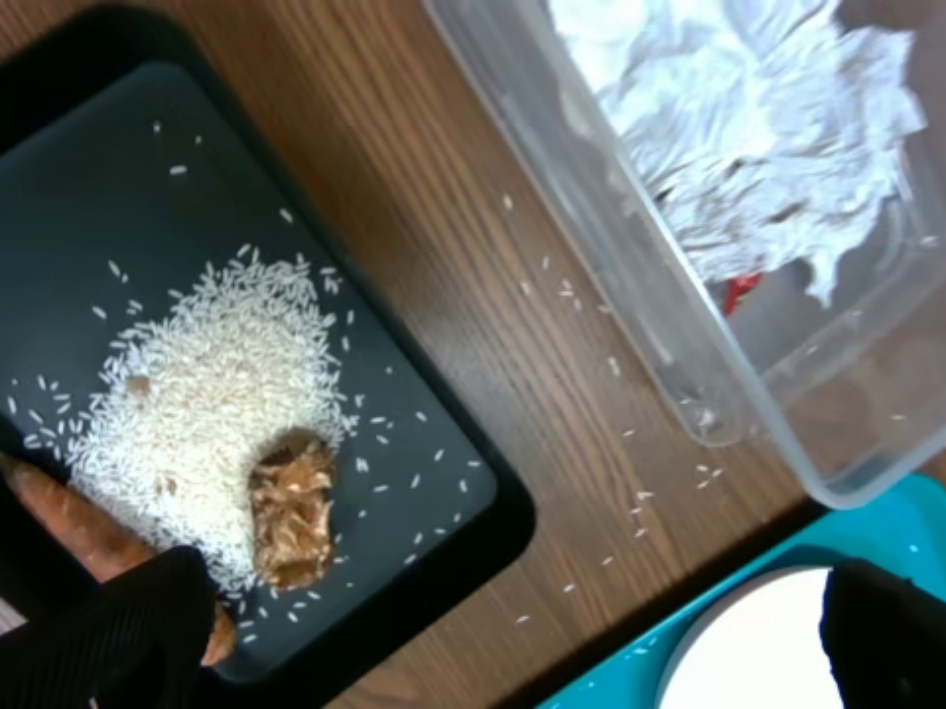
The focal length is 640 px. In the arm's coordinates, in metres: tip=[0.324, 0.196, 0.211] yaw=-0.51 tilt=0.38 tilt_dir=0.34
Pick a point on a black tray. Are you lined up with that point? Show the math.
Black tray: at (34, 190)
Going straight down, the gripper lands at: (399, 350)
Error right in the picture ≈ -0.144 m
Error up in the picture ≈ 0.069 m
Picture right, in the arm's axes = (cos(yaw), sin(yaw)) = (cos(-0.51), sin(-0.51)) = (0.873, -0.488)
Picture up, in the arm's axes = (-sin(yaw), cos(yaw)) = (0.488, 0.873)
Move = error right · picture right + error up · picture up = -0.144 · (0.873, -0.488) + 0.069 · (0.488, 0.873) = (-0.092, 0.131) m
Goal = tip + move = (0.324, 0.196) + (-0.092, 0.131) = (0.232, 0.327) m
Length of the move = √((-0.092)² + 0.131²) = 0.160 m
Lined up (within 0.02 m)? 0.160 ≥ 0.02, so no
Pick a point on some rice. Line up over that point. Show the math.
Rice: at (231, 367)
Going straight down, the gripper lands at: (399, 350)
Error right in the picture ≈ -0.073 m
Error up in the picture ≈ -0.005 m
Picture right, in the arm's axes = (cos(yaw), sin(yaw)) = (cos(-0.51), sin(-0.51)) = (0.873, -0.488)
Picture up, in the arm's axes = (-sin(yaw), cos(yaw)) = (0.488, 0.873)
Move = error right · picture right + error up · picture up = -0.073 · (0.873, -0.488) + (-0.005) · (0.488, 0.873) = (-0.066, 0.031) m
Goal = tip + move = (0.324, 0.196) + (-0.066, 0.031) = (0.258, 0.227) m
Length of the move = √((-0.066)² + 0.031²) = 0.073 m
Lined up before moving (within 0.02 m)? 0.073 ≥ 0.02, so no
